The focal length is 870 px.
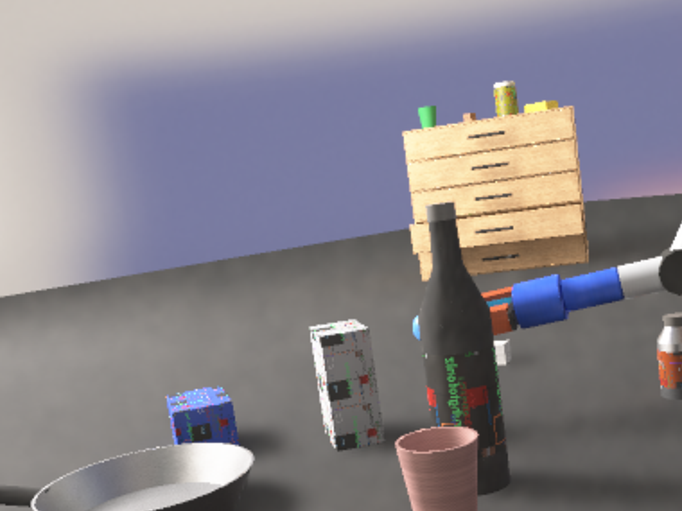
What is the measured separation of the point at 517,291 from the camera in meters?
1.067

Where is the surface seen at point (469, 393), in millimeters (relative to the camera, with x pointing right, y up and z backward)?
(130, -140, -863)

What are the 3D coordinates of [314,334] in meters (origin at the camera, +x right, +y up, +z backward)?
(-0.033, -0.105, -1.136)

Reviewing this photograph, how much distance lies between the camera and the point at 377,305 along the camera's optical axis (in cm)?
244.1

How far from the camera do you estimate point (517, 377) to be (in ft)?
4.443

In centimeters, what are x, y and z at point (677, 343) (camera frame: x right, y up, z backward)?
(43.7, -11.4, -109.7)

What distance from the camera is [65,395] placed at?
176.0 cm

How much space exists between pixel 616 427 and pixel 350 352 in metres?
0.340

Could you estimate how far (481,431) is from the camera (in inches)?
34.14

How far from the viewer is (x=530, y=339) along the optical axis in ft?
5.384

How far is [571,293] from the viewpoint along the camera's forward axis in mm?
1047

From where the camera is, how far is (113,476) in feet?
3.427

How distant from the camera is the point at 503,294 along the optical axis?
1.117 m
